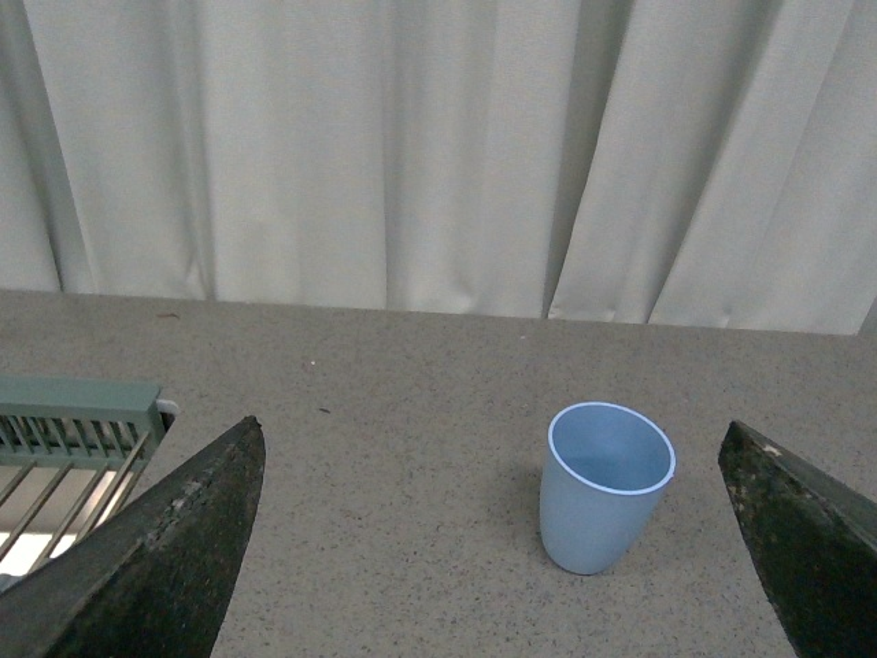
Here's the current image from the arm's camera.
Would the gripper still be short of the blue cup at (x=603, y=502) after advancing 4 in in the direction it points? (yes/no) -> yes
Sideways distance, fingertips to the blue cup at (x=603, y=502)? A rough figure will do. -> right 3 in
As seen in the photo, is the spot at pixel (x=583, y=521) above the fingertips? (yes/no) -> no
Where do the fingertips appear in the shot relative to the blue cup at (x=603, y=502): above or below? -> above
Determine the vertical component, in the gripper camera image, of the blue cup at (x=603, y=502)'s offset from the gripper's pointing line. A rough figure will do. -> down 7 in
